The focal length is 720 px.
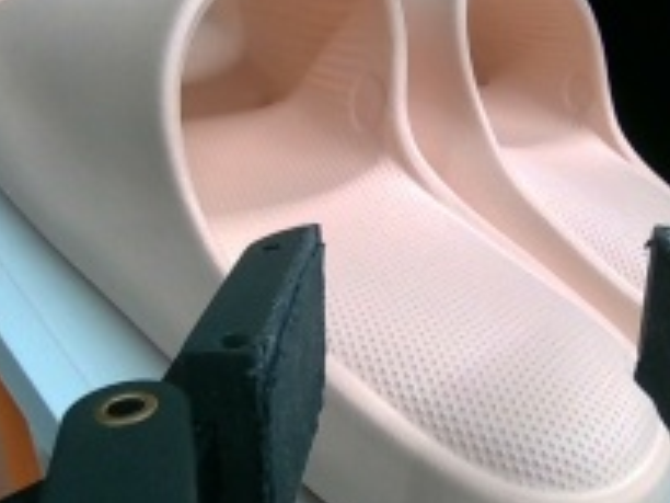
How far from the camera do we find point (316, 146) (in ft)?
0.721

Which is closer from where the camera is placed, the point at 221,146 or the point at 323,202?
the point at 323,202

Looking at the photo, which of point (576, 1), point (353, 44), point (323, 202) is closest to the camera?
point (323, 202)

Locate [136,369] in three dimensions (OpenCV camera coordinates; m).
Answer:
(-0.044, 0.026, 0.167)

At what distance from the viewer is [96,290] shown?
182 mm

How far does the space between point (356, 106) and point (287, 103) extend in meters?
0.033

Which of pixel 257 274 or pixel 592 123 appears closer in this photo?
pixel 257 274

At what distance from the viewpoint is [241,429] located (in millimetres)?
69

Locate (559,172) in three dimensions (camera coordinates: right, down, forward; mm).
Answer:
(78, -27, 238)

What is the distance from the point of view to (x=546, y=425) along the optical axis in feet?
0.446

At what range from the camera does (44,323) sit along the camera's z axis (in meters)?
0.170

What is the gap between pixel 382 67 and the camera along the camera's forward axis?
0.207 metres

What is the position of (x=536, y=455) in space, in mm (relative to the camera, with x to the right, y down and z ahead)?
(38, 39, 132)

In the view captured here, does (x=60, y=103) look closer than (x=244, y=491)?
No

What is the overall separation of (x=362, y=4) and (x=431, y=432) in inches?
5.00

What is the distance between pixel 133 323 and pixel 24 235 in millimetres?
41

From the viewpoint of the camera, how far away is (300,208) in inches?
7.44

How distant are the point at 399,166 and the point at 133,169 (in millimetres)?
77

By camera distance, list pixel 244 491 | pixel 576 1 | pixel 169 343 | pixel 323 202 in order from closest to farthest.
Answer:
1. pixel 244 491
2. pixel 169 343
3. pixel 323 202
4. pixel 576 1

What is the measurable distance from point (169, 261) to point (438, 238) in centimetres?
6.8

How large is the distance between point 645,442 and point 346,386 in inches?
2.51

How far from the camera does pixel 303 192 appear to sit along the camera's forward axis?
7.75 inches

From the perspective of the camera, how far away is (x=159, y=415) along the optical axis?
0.214 ft
